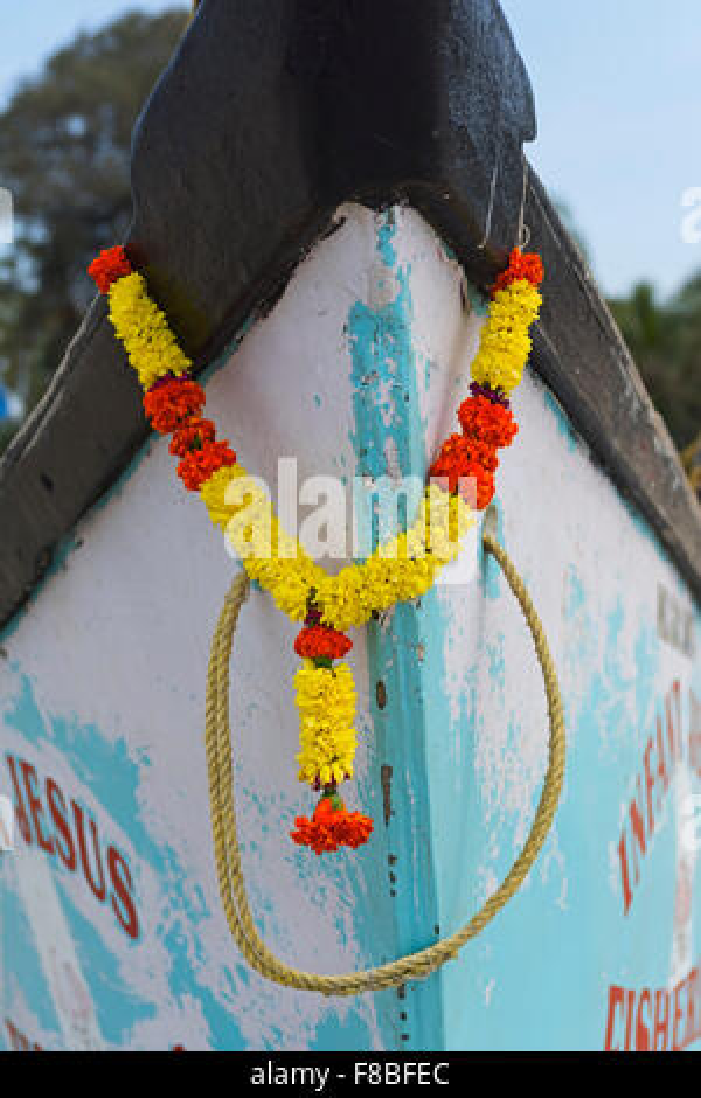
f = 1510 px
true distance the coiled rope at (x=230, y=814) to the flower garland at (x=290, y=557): 0.3 m
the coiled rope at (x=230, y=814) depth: 1.5 m
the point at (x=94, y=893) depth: 1.9 m
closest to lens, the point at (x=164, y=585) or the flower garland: the flower garland
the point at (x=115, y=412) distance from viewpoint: 1.6 m
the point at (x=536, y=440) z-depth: 1.7 m
